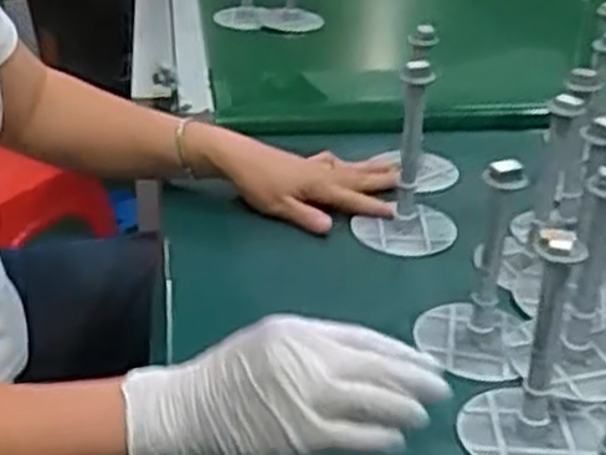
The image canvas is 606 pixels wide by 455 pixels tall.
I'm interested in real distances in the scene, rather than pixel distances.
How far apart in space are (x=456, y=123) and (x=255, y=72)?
55.3cm

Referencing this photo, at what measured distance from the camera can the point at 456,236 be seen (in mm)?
891

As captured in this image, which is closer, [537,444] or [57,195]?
[537,444]

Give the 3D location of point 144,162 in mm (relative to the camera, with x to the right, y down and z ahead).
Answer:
(-161, -66, 954)

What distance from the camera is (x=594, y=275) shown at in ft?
2.334

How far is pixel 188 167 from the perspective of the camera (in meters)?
0.952

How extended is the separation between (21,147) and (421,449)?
534 mm

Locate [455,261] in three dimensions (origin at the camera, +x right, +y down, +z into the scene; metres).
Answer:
(0.140, 0.031, 0.887)

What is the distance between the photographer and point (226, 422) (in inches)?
21.47

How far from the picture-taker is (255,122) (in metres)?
1.122

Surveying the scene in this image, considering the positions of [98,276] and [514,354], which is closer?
[514,354]

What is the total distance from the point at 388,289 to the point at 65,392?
15.60 inches

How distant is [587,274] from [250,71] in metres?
0.977

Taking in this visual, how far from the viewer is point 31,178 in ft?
4.752

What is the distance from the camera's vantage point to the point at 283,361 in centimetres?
54.0

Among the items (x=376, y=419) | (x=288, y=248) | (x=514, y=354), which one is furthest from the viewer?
(x=288, y=248)

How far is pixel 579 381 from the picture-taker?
709 mm

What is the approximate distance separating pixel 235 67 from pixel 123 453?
1.094 metres

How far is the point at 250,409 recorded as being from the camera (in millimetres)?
542

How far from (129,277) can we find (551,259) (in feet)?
1.787

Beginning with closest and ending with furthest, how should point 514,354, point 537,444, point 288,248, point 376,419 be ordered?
1. point 376,419
2. point 537,444
3. point 514,354
4. point 288,248

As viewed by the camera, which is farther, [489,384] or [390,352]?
[489,384]

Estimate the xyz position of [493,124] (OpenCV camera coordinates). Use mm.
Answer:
(232, -125, 1168)
